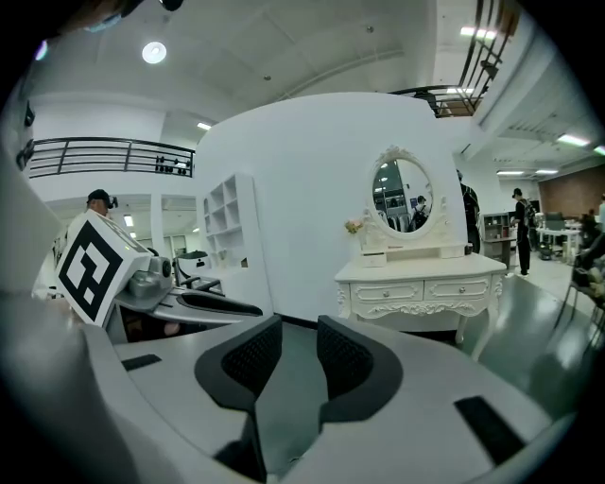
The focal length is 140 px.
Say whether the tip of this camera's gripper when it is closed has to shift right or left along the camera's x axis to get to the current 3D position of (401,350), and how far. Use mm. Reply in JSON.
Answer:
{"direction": "right", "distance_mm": 55}

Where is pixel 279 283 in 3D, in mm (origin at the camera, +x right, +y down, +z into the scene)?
(-250, 428, 1595)

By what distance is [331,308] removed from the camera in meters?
1.324

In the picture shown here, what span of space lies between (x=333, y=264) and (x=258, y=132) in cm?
178.5

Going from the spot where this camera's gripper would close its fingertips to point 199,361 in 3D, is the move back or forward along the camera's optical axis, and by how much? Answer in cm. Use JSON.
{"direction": "back", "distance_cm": 6.2}

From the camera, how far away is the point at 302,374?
0.896 meters

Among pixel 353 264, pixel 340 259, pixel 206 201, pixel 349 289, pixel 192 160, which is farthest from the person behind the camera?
pixel 192 160

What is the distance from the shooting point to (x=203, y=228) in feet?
6.397

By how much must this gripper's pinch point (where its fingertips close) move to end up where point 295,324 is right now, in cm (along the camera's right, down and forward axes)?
(-6.3, 90.4, 149.6)

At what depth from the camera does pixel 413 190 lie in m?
0.883

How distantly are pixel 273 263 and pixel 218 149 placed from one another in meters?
2.074

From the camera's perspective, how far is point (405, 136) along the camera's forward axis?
31.38 inches

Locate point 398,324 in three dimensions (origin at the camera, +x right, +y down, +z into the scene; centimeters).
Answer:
(86.6, 70.4, 103.5)

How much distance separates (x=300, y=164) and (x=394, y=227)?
1.019 m

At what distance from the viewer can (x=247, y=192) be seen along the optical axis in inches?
59.70

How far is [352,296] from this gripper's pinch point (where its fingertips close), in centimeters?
77.3

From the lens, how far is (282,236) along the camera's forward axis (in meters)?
1.489

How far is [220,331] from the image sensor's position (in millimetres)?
71

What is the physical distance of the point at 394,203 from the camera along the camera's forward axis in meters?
0.963

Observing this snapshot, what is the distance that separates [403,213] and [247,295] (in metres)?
1.673

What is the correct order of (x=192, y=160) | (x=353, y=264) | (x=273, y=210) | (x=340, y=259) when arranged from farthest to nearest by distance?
(x=192, y=160), (x=273, y=210), (x=340, y=259), (x=353, y=264)

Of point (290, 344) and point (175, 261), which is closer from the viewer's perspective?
point (290, 344)

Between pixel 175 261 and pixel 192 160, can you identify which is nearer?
pixel 175 261

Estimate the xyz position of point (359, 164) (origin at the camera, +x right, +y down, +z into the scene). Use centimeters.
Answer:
(47.2, -65.3, 101.9)

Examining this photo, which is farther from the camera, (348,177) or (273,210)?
(273,210)

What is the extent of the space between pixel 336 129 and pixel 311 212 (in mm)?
802

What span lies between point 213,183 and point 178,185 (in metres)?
1.142
